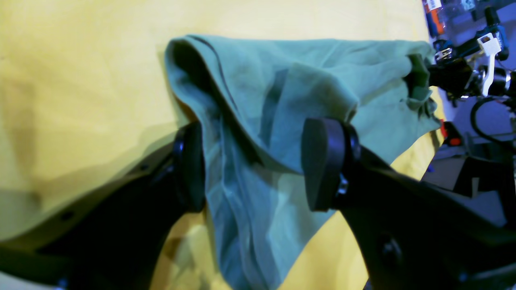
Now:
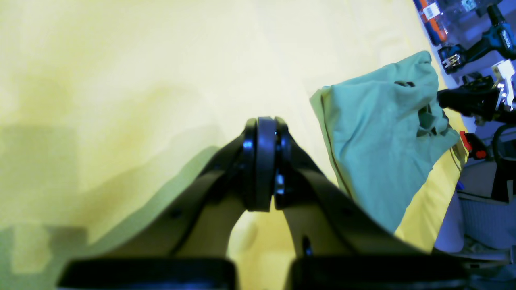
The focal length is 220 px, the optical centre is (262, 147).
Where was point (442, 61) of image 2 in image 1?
[436, 52]
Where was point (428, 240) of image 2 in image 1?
hidden
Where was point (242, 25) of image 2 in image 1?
out of view
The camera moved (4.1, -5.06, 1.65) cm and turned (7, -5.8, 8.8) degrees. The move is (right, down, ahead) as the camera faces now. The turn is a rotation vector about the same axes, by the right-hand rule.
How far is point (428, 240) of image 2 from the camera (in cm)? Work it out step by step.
Match in image 1: hidden, so can't triangulate
Depth ≈ 30.0 cm
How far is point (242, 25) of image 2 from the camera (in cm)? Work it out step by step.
Match in image 1: out of view, so can't triangulate
Depth ≈ 18.4 cm
